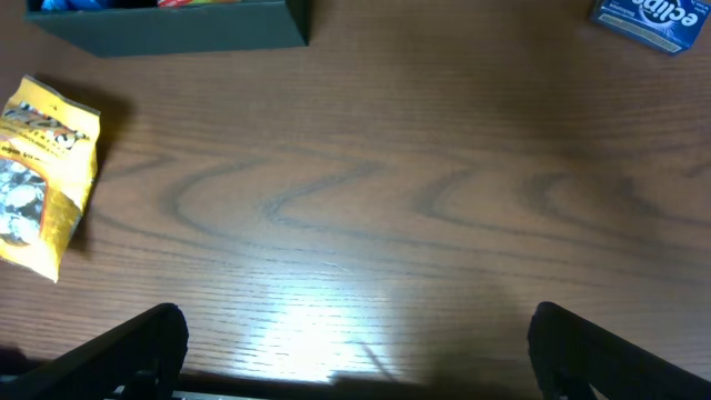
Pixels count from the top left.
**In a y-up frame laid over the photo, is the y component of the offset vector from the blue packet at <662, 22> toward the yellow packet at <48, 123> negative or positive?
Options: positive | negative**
negative

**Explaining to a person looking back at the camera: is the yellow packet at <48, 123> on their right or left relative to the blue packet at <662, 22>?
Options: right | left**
right

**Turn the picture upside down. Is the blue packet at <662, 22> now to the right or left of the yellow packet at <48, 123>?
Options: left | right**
left

